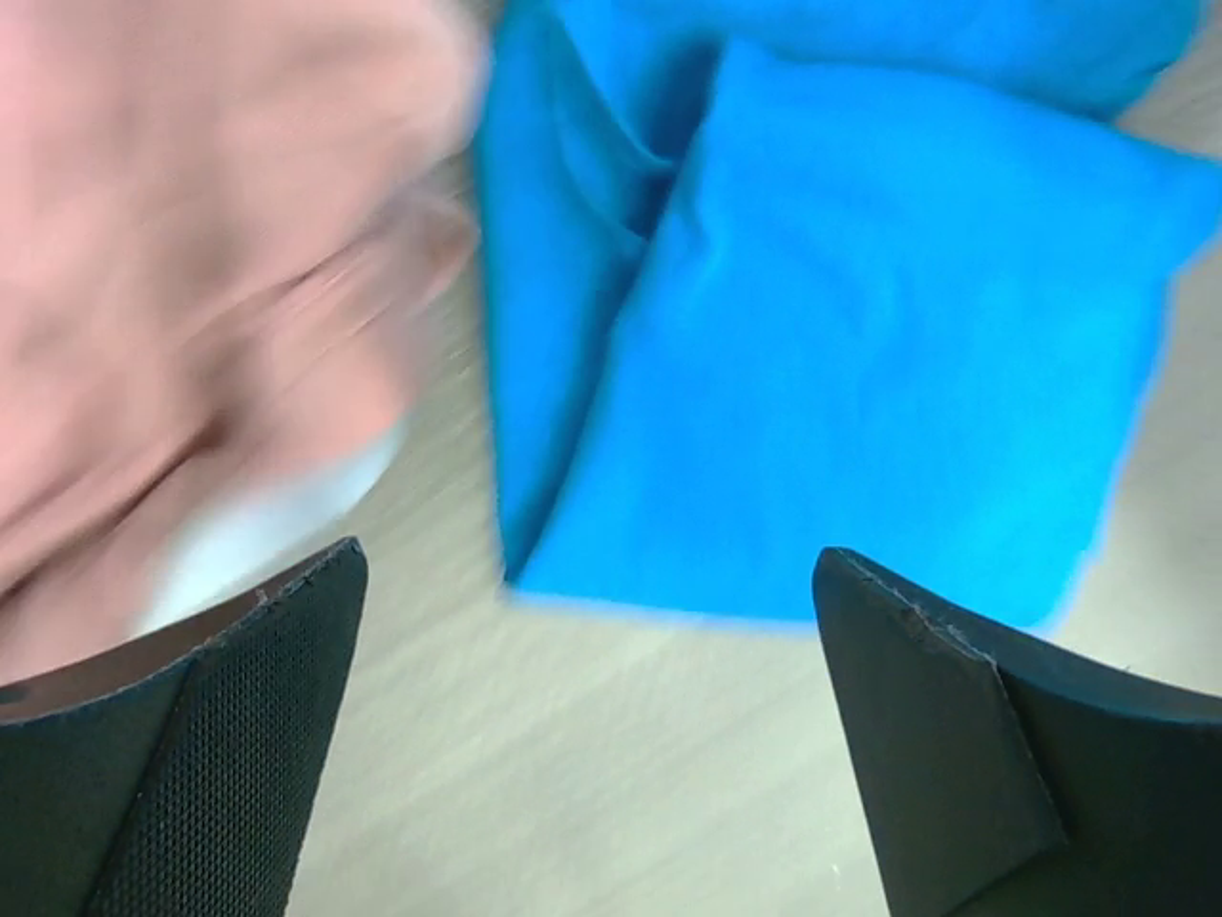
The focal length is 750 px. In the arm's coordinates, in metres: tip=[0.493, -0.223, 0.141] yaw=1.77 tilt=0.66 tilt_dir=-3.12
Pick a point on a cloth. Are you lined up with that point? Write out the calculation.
Cloth: at (833, 262)
Going straight down, the gripper lands at: (555, 444)
Offset right in the image ~ 0.087 m
Offset up in the image ~ 0.059 m
Image right, in the arm's axes = (cos(yaw), sin(yaw)) = (cos(1.77), sin(1.77)) = (-0.198, 0.980)
Image up, in the arm's axes = (-sin(yaw), cos(yaw)) = (-0.980, -0.198)
Move = offset right * image right + offset up * image up = 0.087 * (-0.198, 0.980) + 0.059 * (-0.980, -0.198) = (-0.075, 0.074) m
Goal = tip + move = (0.493, -0.223) + (-0.075, 0.074) = (0.418, -0.149) m
Distance to move = sqrt((-0.075)**2 + 0.074**2) = 0.105 m
Lined up (within 0.02 m)? 0.105 >= 0.02, so no
